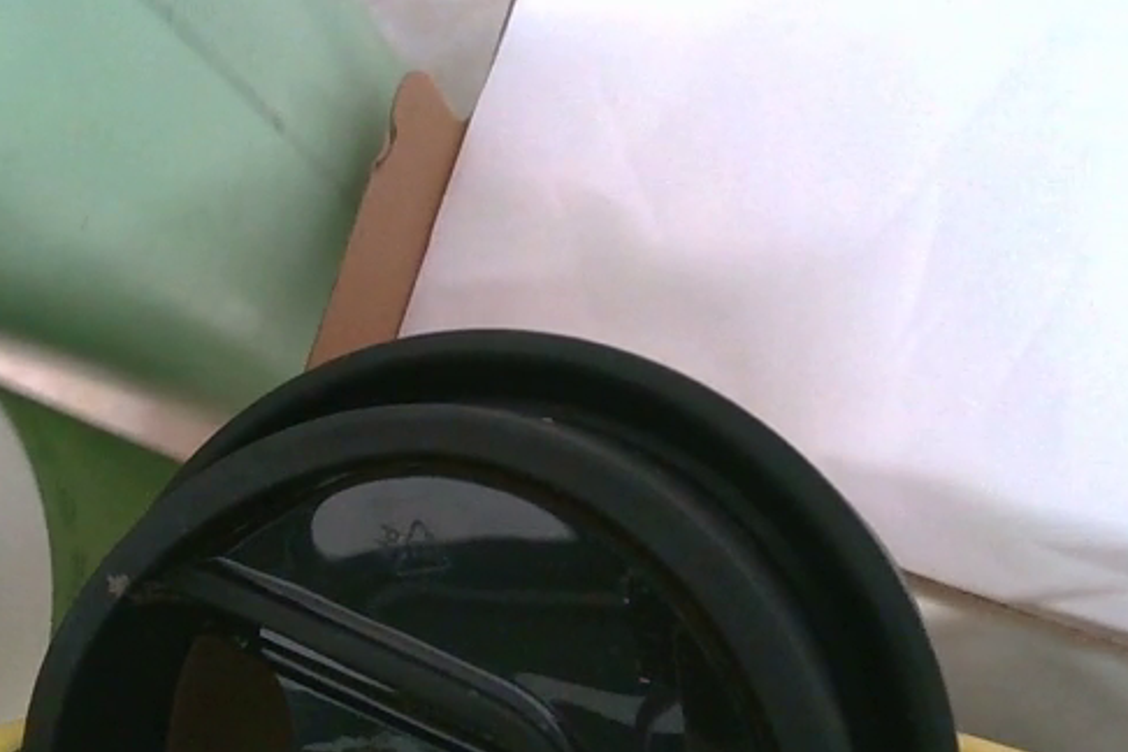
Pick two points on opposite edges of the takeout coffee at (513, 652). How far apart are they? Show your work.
True size: about 7.8 cm
Edge pixels: (49, 652), (931, 652)
Apparent size = 931 - 49 = 882 px
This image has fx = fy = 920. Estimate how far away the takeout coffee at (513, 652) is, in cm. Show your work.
Distance = focal length * true size / apparent size = 920 * 7.8 / 882 = 8.1 cm
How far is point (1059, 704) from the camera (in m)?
0.162
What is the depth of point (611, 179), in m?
0.178
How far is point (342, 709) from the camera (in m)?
0.084
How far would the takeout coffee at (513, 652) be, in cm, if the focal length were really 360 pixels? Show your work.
Distance = focal length * true size / apparent size = 360 * 7.8 / 882 = 3.2 cm
